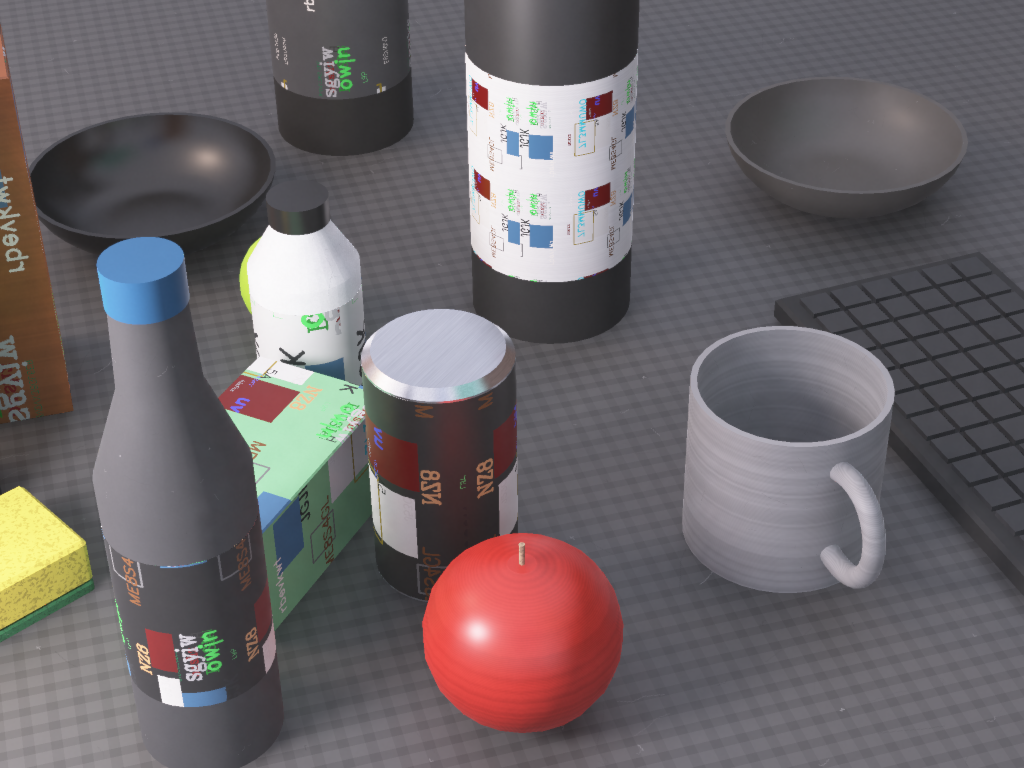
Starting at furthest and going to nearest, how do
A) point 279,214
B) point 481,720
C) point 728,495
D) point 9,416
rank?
point 9,416 → point 279,214 → point 728,495 → point 481,720

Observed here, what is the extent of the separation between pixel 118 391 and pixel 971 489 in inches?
16.46

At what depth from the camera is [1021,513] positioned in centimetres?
85.1

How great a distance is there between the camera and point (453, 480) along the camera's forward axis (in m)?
0.783

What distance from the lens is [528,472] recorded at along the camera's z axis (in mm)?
906

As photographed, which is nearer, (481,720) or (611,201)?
(481,720)

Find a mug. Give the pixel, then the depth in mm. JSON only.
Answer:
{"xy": [781, 487], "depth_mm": 798}

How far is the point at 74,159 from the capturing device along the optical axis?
43.68 inches

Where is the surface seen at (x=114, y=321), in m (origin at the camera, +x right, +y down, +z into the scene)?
(-0.139, -0.022, 0.641)

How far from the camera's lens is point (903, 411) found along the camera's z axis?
36.00 inches

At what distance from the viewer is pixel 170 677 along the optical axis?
0.719 meters

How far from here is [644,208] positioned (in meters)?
1.105

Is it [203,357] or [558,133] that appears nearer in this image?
[558,133]

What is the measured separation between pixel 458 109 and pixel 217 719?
574mm

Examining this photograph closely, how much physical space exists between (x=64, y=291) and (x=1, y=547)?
25.4cm

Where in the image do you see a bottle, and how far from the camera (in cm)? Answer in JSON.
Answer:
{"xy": [307, 286], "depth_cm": 87.9}

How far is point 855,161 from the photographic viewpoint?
1.139 meters

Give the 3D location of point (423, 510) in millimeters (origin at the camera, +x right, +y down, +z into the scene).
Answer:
(-38, 55, 794)

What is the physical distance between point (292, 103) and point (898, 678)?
559mm
